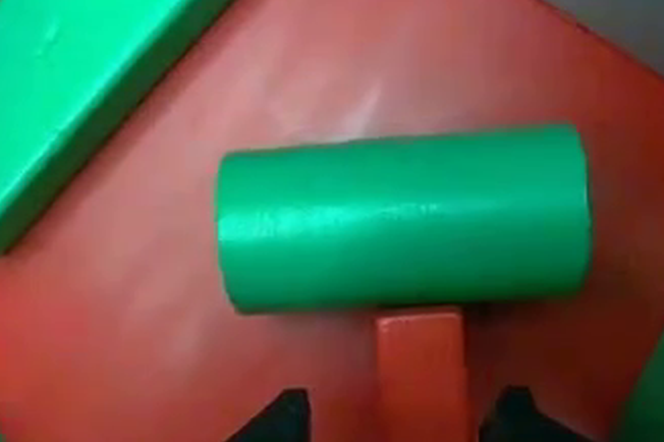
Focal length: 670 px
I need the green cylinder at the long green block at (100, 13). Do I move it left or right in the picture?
left
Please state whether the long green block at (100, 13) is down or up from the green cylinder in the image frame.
up
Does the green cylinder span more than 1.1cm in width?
Yep
